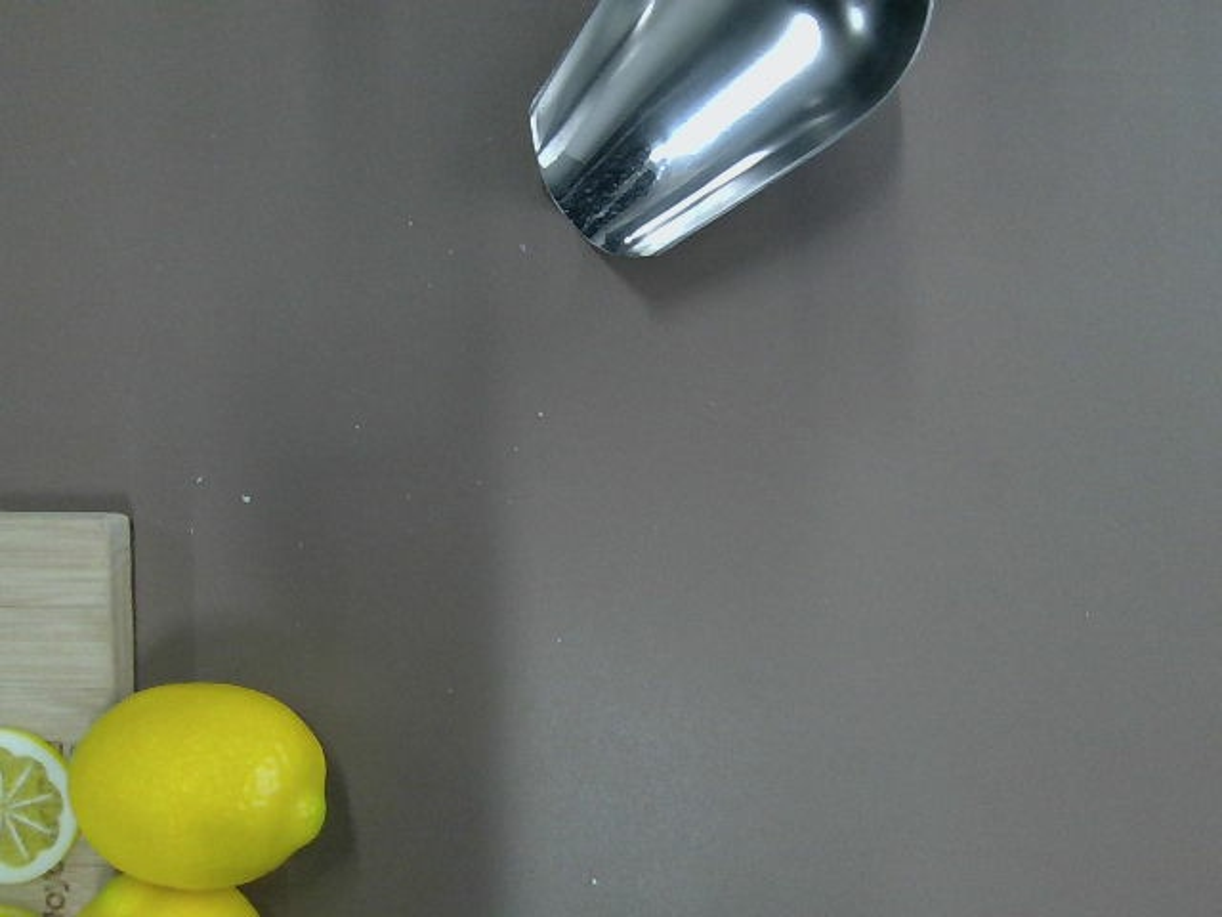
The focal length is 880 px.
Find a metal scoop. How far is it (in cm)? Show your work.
Position in the image: (680, 104)
Endpoints: (531, 127), (852, 127)
Apparent span = 852 - 531 = 321 px
True span: about 11.3 cm
Depth = focal length * true span / apparent span = 880 * 11.3 / 321 = 31.0 cm
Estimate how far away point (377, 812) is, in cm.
34.8
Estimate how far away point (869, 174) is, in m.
0.33
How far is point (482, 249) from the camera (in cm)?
33.9
